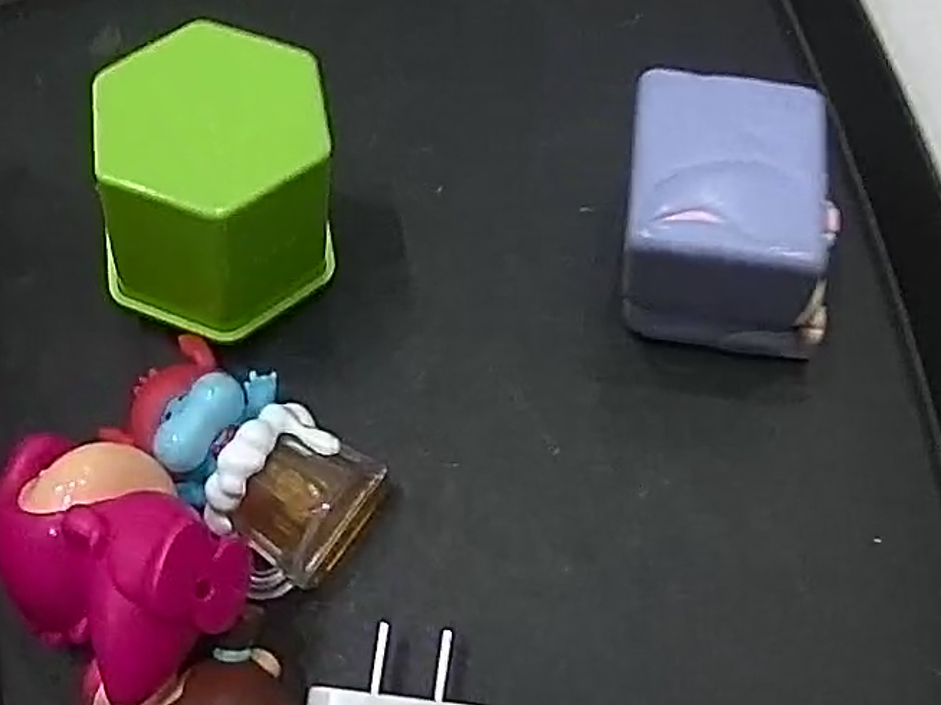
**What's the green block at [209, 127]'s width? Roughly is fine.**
about 5 cm

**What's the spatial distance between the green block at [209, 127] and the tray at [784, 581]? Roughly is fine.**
about 15 cm

